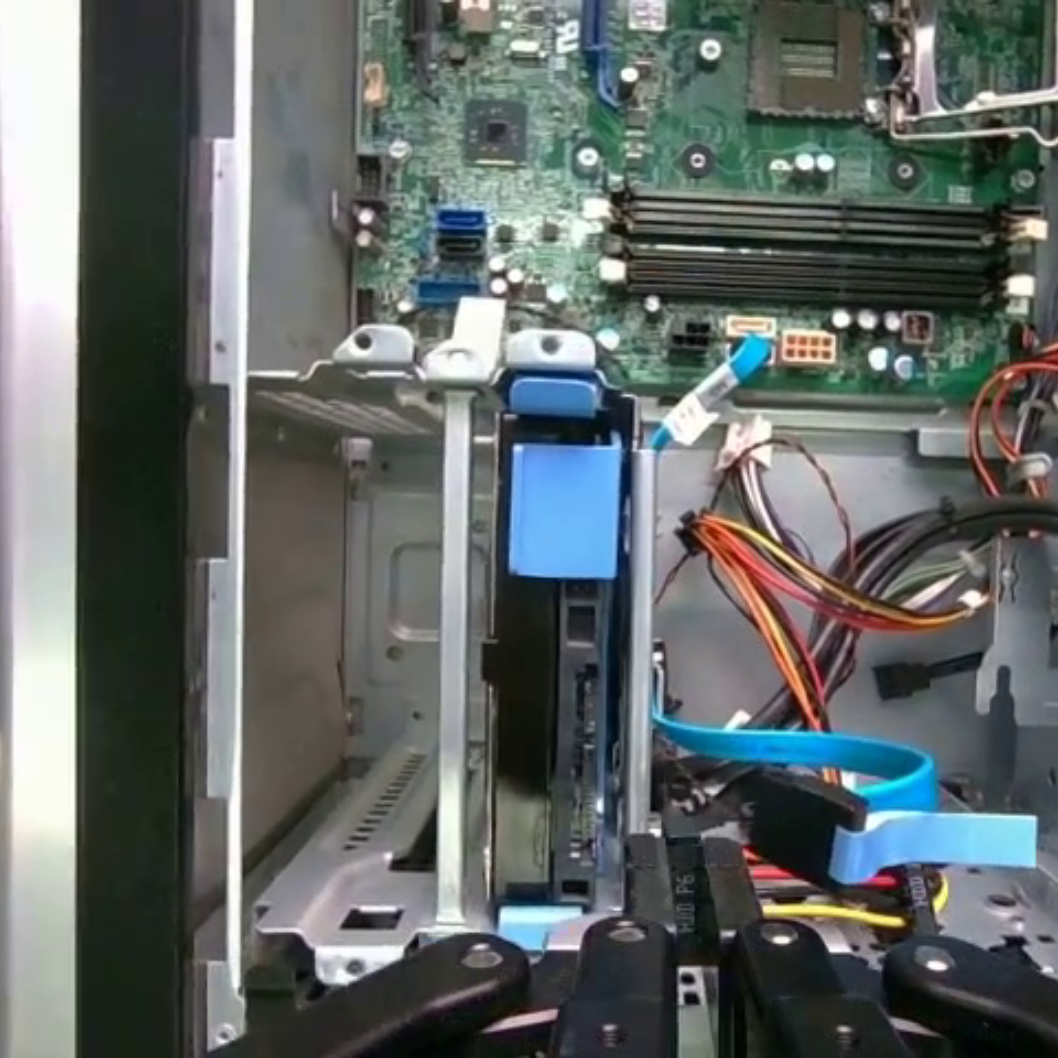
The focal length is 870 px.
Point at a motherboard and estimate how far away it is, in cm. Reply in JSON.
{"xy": [677, 177], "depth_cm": 31.1}
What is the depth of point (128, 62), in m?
0.15
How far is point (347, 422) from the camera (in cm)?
26.9
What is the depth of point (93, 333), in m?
0.15
